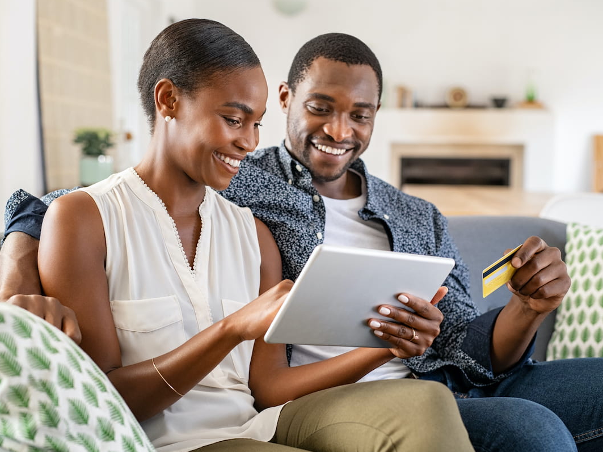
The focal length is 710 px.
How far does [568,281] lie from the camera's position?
4.42 ft

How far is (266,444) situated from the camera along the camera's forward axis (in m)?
1.03

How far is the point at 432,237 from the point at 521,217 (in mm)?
424

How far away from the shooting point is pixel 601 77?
7084 mm

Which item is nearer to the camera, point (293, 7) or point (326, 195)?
point (326, 195)

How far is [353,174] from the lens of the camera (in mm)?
1747

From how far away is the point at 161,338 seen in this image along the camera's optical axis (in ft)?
3.68

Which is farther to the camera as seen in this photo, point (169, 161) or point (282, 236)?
point (282, 236)

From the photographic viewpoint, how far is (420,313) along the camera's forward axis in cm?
106

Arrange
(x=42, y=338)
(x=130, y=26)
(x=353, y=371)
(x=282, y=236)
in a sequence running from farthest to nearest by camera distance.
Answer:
1. (x=130, y=26)
2. (x=282, y=236)
3. (x=353, y=371)
4. (x=42, y=338)

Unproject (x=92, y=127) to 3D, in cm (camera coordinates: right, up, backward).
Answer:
(-135, 64, -456)

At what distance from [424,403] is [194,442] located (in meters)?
0.35

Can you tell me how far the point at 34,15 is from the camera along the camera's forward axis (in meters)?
3.80

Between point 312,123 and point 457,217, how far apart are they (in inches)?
23.7

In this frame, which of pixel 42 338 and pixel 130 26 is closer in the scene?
pixel 42 338

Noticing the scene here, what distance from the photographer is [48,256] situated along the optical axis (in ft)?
3.41

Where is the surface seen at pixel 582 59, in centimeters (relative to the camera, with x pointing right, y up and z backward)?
(280, 166, -709)

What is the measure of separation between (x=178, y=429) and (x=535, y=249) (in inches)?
27.5

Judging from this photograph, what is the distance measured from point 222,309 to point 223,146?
275 millimetres

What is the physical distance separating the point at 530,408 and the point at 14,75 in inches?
127

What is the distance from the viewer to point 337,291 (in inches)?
37.3

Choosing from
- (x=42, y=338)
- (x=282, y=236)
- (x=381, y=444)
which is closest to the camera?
(x=42, y=338)

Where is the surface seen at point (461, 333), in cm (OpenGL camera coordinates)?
(35, -24, -156)
